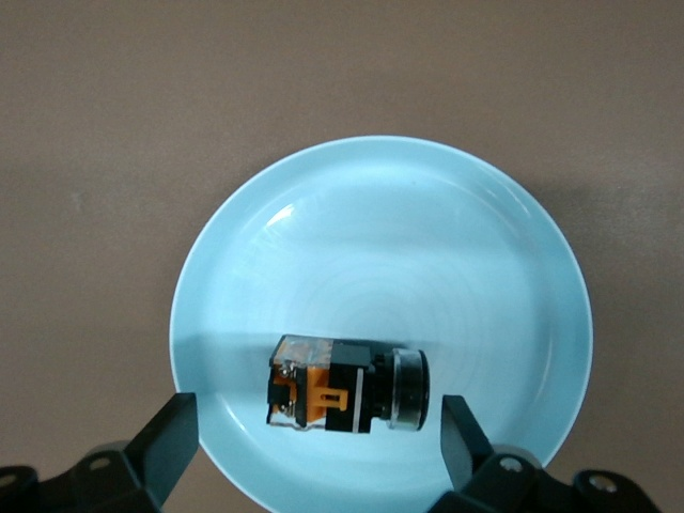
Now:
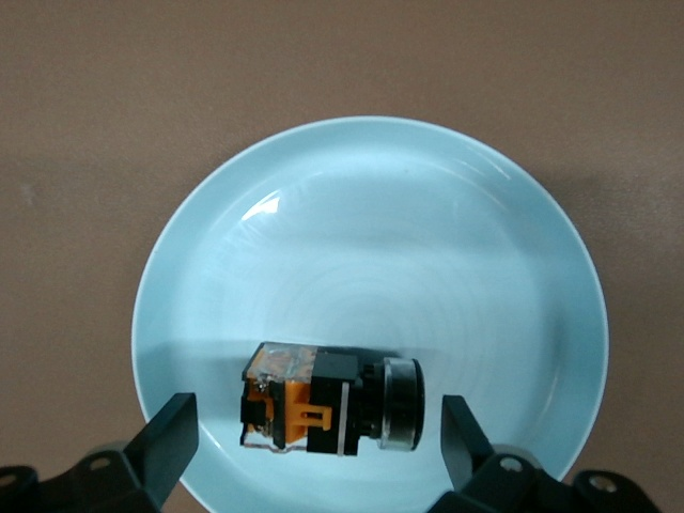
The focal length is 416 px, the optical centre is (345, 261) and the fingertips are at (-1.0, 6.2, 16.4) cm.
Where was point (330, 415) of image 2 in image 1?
[346, 397]
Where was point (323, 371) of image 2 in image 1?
[340, 359]
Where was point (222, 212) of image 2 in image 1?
[250, 218]
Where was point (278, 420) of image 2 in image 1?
[300, 401]
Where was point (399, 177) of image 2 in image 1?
[407, 188]
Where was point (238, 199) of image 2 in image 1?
[264, 207]
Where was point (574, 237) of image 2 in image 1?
[562, 243]
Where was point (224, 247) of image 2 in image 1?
[251, 249]
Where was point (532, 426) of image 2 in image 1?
[525, 414]
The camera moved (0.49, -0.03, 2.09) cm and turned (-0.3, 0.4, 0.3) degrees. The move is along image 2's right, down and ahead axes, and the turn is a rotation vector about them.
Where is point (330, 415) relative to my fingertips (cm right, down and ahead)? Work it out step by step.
In image 1: (346, 397)
Lens distortion: small
Corrected for the turn = (346, 397) rotated by (0.3, -0.4, -0.3) degrees = (344, 395)
Parallax in y = 395 − 415 = -20 px
Pixels from centre = 395 − 261 = 134 px
Depth = (focal length × move down − pixels from centre × move ahead) / parallax = (416 × (-0.03) − 134 × 2.09) / (-20) = (-12.48 − 280.06) / (-20) = -292.54 / (-20) = 14.6 cm
Right of the camera = (x − centre x) × depth / focal length = (330 − 345) × 14.6 / 416 = -0.5 cm
Down from the camera = (y − centre y) × depth / focal length = (415 − 261) × 14.6 / 416 = 5.4 cm
From the fingertips = (right, down, depth) − fingertips = (-0.5, 5.4, 14.6) − (-1.0, 6.2, 16.4) = (0.5, -0.8, -1.8) cm
Between the fingers? yes
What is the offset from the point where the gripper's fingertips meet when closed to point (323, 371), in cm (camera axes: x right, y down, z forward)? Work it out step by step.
In image 1: (340, 359)
Lens distortion: small
Corrected for the turn = (340, 359) rotated by (0.3, -0.4, -0.3) degrees = (338, 357)
Parallax in x = 338 − 323 = 15 px
Pixels from centre = 338 − 345 = -7 px
Depth = (focal length × move right − pixels from centre × move ahead) / parallax = (416 × 0.49 − (-7) × 2.09) / 15 = (203.84 − (-14.63)) / 15 = 218.47 / 15 = 14.6 cm
Right of the camera = (x − centre x) × depth / focal length = (323 − 345) × 14.6 / 416 = -0.8 cm
Down from the camera = (y − centre y) × depth / focal length = (371 − 261) × 14.6 / 416 = 3.9 cm
From the fingertips = (right, down, depth) − fingertips = (-0.8, 3.9, 14.6) − (-1.0, 6.2, 16.4) = (0.2, -2.3, -1.8) cm
Between the fingers? no
